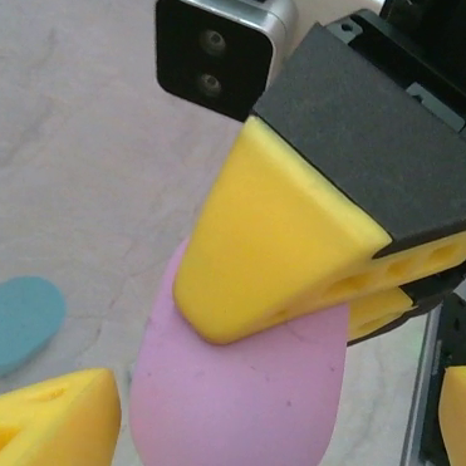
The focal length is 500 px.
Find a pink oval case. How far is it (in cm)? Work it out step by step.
Position in the image: (234, 420)
Opposite edges: (138, 358), (333, 425)
Span in pixels = √((333 - 138)² + (425 - 358)²) = 206 px
Physical span ≈ 3.9 cm
Distance from the camera = focal length × physical span / span in pixels = 500 × 3.9 / 206 = 9.5 cm
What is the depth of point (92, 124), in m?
0.412
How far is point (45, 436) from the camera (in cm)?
6.5
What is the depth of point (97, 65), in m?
0.461
